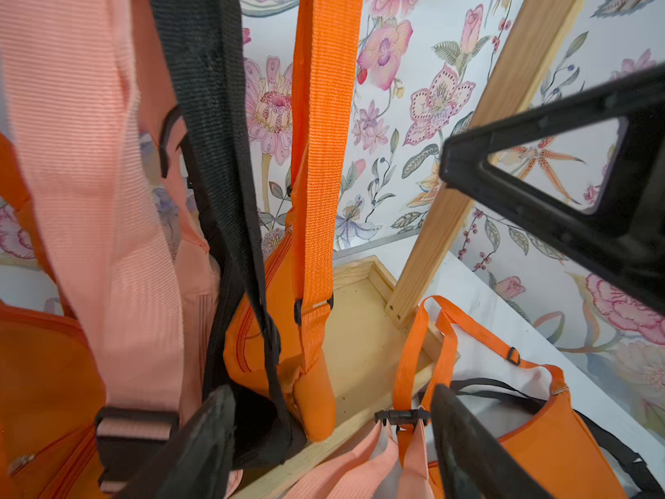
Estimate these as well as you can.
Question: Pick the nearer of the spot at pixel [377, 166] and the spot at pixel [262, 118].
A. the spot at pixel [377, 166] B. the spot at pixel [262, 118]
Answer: B

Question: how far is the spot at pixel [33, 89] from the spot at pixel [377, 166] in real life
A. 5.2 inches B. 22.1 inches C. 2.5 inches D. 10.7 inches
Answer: B

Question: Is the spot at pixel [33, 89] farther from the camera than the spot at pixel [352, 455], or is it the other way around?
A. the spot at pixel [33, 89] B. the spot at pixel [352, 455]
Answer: B

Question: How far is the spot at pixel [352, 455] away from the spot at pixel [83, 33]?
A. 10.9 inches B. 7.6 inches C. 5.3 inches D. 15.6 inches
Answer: D

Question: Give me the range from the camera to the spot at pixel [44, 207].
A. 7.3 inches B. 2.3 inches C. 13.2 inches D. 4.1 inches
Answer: D

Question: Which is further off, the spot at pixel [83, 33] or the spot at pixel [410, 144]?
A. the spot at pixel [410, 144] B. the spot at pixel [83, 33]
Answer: A

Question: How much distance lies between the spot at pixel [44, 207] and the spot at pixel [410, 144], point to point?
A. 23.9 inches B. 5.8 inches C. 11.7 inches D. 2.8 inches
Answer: A

